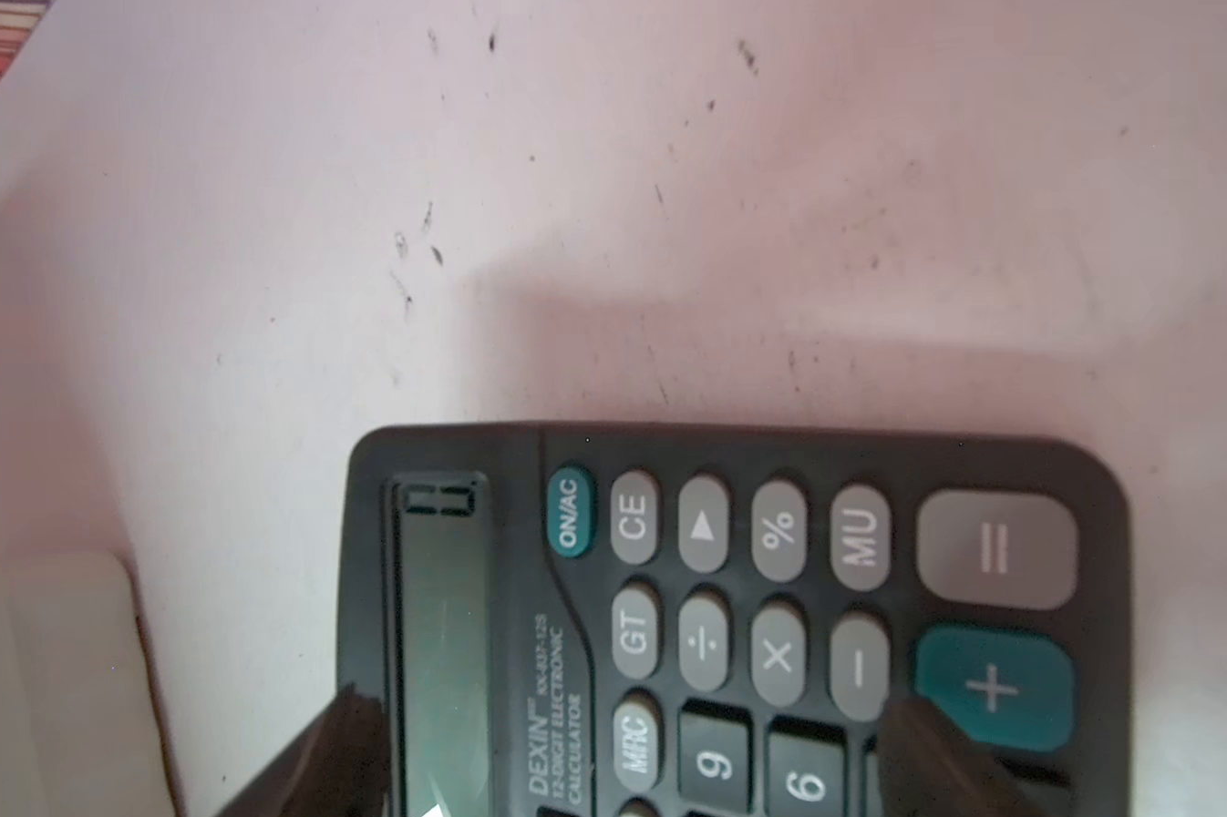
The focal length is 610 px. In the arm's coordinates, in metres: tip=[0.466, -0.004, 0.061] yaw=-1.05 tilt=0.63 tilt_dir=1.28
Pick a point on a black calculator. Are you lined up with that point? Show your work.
Black calculator: at (746, 597)
Spot straight below the gripper: (692, 680)
Gap right in the picture ≈ 0.008 m
Gap up in the picture ≈ 0.015 m
Picture right, in the arm's axes = (cos(yaw), sin(yaw)) = (cos(-1.05), sin(-1.05)) = (0.498, -0.867)
Picture up, in the arm's axes = (-sin(yaw), cos(yaw)) = (0.867, 0.498)
Move = gap right × picture right + gap up × picture up = 0.008 × (0.498, -0.867) + 0.015 × (0.867, 0.498) = (0.017, 0.001) m
Target = tip + move = (0.466, -0.004) + (0.017, 0.001) = (0.483, -0.003) m
Distance to move = √(0.017² + 0.001²) = 0.017 m
Lined up (within 0.02 m)? 0.017 < 0.02, so yes
